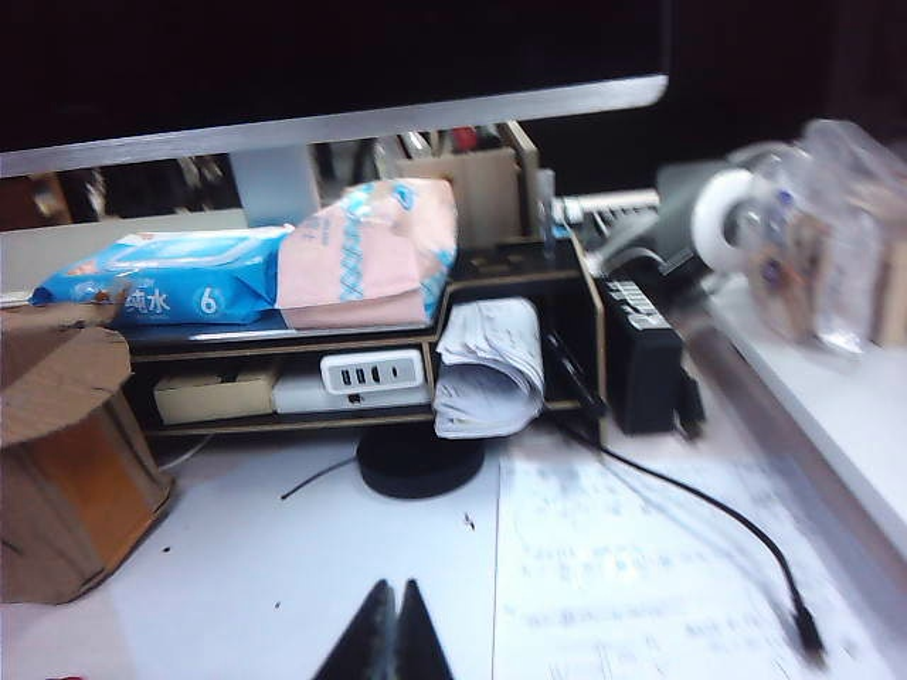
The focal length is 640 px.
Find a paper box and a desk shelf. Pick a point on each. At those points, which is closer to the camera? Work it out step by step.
Paper box: pixel (57, 469), depth ≈ 38.1 cm
Desk shelf: pixel (567, 303), depth ≈ 57.5 cm
Comparison: 38.1 < 57.5
Closer: paper box
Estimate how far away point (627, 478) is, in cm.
47.1
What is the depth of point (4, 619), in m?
0.401
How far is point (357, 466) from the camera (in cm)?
51.9
